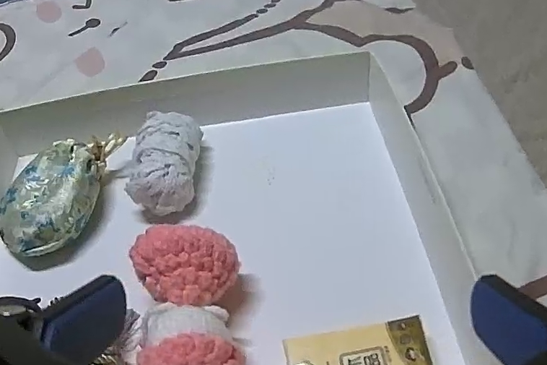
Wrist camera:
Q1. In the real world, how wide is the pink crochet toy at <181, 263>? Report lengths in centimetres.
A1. 6.0 centimetres.

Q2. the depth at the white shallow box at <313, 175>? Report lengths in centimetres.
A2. 39.2 centimetres.

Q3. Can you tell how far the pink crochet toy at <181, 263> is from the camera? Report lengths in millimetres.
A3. 279 millimetres.

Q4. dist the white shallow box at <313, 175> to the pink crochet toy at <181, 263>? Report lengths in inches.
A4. 5.5 inches.

